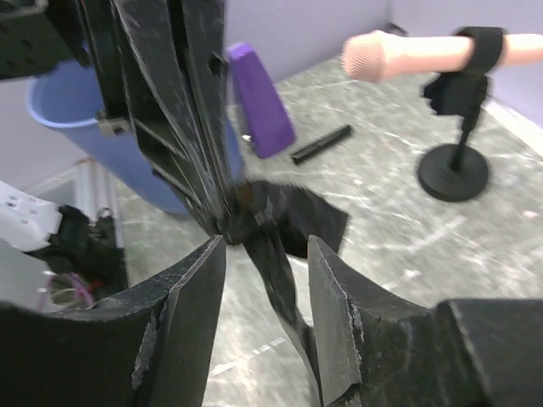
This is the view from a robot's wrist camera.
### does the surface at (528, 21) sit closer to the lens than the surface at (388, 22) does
yep

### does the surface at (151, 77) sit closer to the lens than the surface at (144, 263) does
yep

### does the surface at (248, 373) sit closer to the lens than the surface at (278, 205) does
nope

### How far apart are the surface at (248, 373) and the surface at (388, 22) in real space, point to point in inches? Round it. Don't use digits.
thirty-two inches

